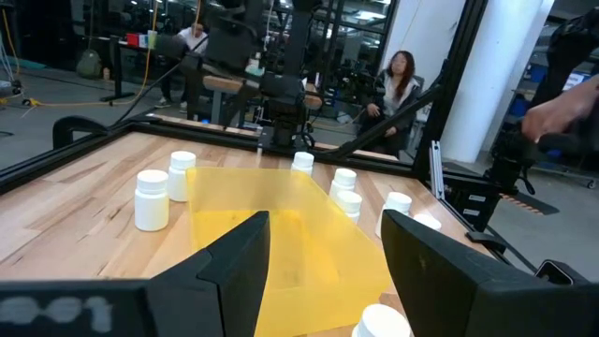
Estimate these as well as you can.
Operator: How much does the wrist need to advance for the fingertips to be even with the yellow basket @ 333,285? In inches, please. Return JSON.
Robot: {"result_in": 4.6}
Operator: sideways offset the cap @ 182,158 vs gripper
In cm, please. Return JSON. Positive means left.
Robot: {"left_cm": 18.8}
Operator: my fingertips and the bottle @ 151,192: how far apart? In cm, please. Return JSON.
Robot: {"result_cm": 31.7}
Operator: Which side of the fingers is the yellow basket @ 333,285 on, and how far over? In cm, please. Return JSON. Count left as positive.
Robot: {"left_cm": -1.7}
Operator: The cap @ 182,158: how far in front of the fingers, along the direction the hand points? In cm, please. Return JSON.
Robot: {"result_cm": 33.0}
